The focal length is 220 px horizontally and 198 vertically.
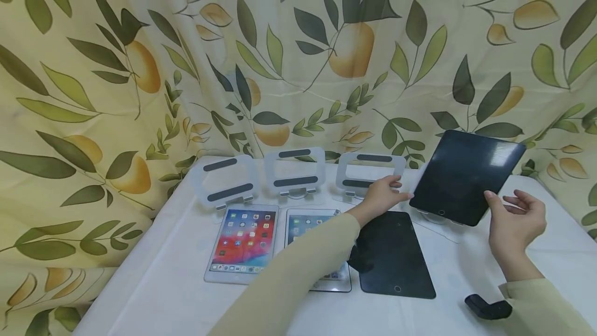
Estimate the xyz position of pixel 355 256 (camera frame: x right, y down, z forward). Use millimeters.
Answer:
(109, 163, 370)

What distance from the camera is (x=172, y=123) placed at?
58.3cm

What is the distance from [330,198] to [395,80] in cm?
34.8

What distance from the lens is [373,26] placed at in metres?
0.41

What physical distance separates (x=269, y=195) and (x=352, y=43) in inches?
16.86

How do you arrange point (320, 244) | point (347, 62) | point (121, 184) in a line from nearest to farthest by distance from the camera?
point (320, 244), point (347, 62), point (121, 184)

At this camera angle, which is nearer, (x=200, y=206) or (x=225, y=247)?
(x=225, y=247)

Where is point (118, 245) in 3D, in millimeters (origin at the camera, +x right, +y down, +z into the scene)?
(-381, 192, 499)

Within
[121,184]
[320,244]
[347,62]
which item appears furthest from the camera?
[121,184]

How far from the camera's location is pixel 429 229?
0.51 meters

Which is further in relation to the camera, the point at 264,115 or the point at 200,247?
the point at 264,115

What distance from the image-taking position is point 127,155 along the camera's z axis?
0.52 metres

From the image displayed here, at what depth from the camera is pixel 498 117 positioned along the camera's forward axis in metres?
0.52

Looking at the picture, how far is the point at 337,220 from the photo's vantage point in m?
0.37

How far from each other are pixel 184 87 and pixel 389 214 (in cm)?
64.0

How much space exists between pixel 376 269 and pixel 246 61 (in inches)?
22.07

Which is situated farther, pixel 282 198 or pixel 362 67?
pixel 282 198

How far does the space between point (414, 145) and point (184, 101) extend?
2.144 ft

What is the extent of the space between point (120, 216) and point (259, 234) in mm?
309

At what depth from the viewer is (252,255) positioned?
483 mm

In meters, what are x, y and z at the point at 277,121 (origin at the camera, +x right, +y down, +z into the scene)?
(-0.030, -0.141, 0.605)

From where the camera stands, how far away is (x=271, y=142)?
2.195 ft

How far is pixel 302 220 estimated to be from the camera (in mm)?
545
